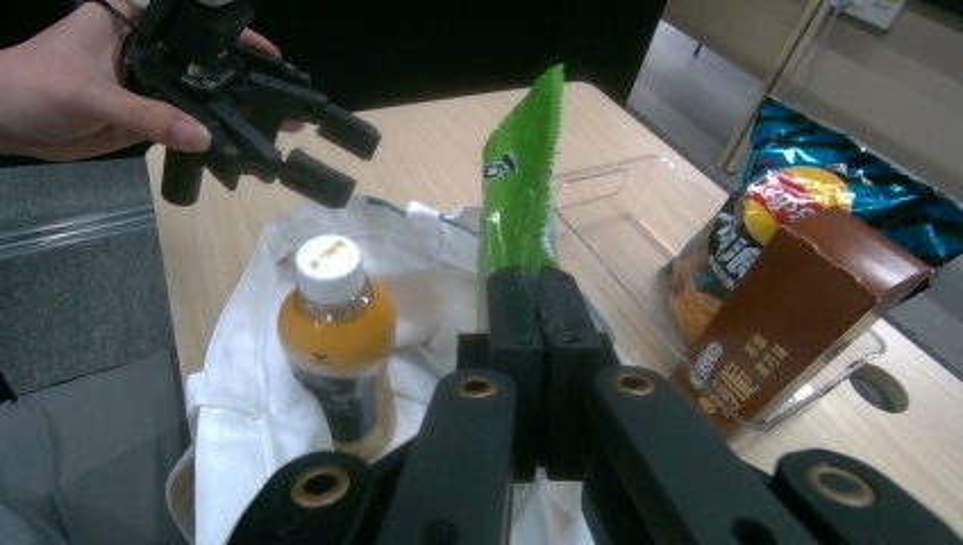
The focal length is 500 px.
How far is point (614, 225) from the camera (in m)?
0.53
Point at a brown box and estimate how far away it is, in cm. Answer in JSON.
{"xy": [830, 275], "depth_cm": 22.9}
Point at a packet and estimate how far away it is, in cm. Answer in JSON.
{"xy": [811, 173], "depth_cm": 30.6}
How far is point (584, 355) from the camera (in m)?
0.08
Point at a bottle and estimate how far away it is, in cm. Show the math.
Position in the image: (335, 314)
Edge pixels: (282, 347), (391, 347)
Size in pixels = 391 - 282 = 109 px
True size: about 5.3 cm
Depth = focal length * true size / size in pixels = 500 * 5.3 / 109 = 24.3 cm
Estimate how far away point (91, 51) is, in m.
0.26
